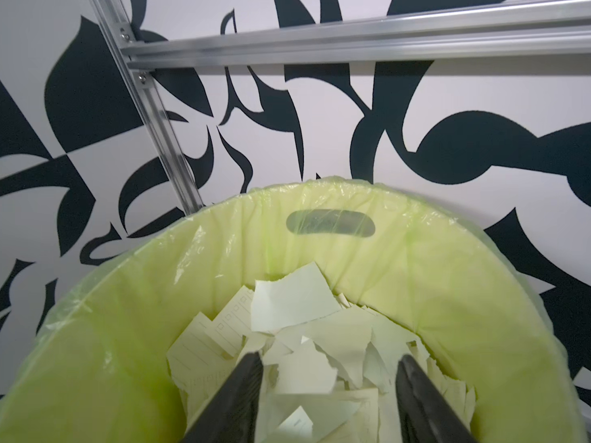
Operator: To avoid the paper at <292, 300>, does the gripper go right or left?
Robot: right
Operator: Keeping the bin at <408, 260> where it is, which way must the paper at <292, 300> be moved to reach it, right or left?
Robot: right
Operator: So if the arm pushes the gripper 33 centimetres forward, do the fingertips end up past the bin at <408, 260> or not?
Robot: Yes.
